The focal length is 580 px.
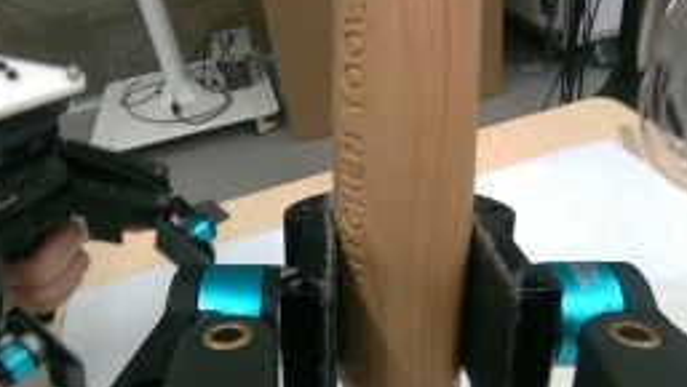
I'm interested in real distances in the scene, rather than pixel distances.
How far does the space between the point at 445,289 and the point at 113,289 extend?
0.450 m

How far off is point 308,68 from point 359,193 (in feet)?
5.812

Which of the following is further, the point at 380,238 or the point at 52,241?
the point at 52,241

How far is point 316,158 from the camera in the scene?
5.939ft

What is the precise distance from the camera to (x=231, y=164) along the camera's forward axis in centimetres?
186.9

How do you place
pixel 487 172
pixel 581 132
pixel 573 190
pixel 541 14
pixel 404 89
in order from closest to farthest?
pixel 404 89 < pixel 573 190 < pixel 487 172 < pixel 581 132 < pixel 541 14

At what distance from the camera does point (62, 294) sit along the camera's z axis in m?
0.305

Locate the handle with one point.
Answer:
[402, 169]

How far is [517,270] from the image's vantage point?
0.258 feet

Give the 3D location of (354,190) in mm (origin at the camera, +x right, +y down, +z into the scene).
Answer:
(2, 0, 89)

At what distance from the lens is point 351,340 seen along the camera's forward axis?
92 millimetres

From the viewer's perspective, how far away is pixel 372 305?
88 millimetres

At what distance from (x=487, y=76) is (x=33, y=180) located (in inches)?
72.42

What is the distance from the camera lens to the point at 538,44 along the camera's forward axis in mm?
2192

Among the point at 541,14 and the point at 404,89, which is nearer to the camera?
the point at 404,89

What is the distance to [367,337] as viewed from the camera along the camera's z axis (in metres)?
0.090

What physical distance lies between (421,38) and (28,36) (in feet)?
8.602

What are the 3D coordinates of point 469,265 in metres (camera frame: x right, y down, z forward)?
(0.020, 0.011, 0.091)
